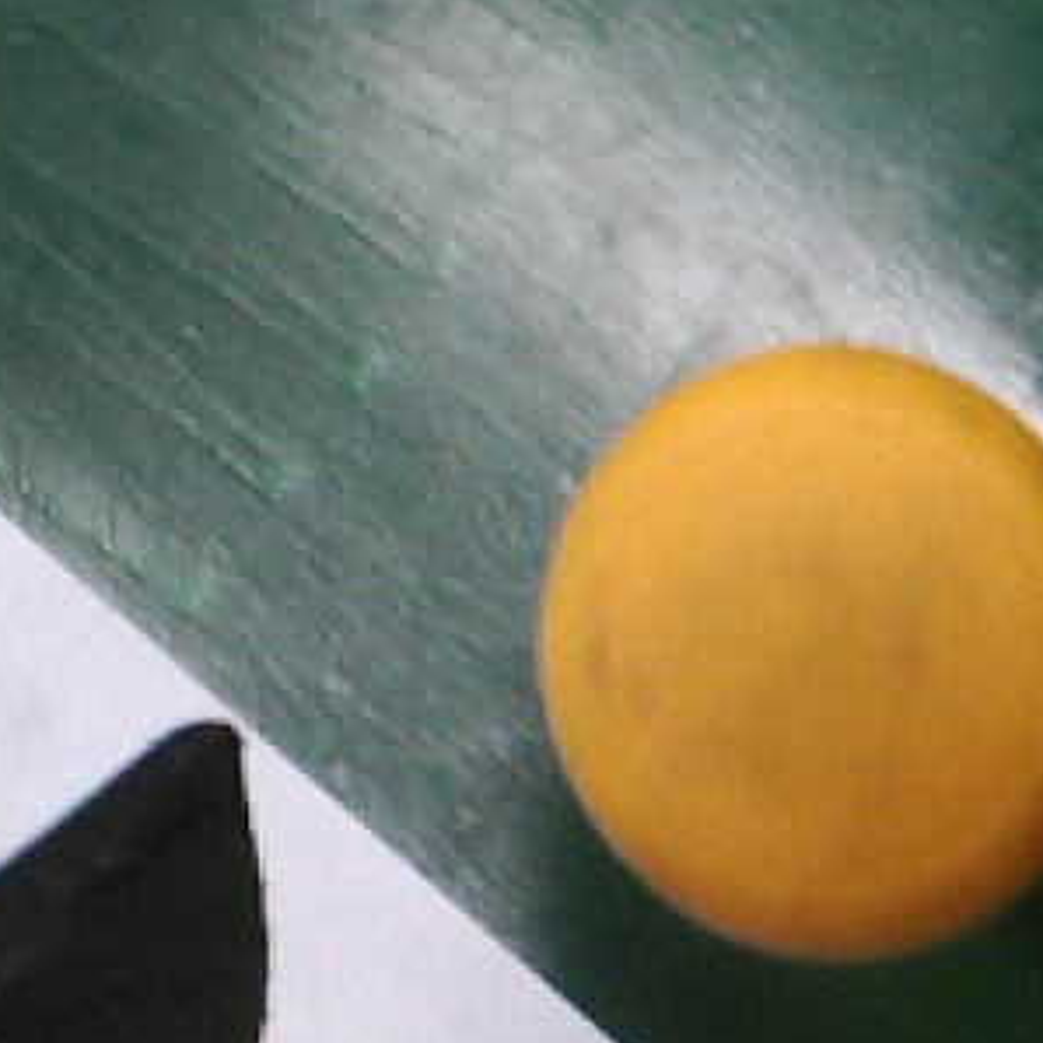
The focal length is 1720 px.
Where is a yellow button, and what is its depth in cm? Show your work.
Pixel: (834, 603)
Edges: (626, 860), (1042, 445)
Size in pixels = √((1042 - 626)² + (860 - 445)²) = 588 px
Real size ≈ 4.0 cm
Depth = focal length × real size / size in pixels = 1720 × 4.0 / 588 = 11.7 cm
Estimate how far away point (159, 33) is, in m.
0.206
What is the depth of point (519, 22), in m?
0.197
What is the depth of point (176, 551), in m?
0.196
